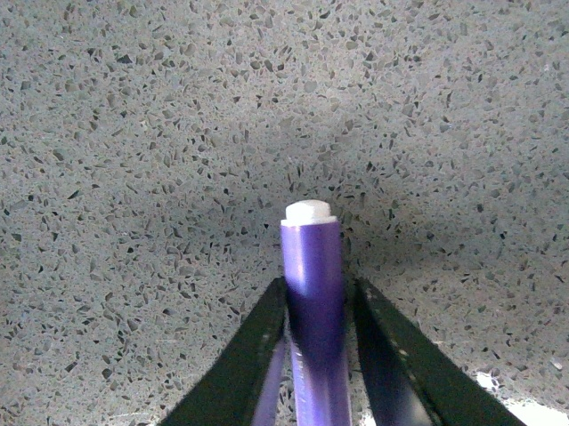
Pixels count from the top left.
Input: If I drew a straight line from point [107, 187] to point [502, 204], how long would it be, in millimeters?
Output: About 115 millimetres
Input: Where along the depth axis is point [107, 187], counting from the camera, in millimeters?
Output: About 103 millimetres
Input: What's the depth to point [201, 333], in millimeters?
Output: About 103 millimetres
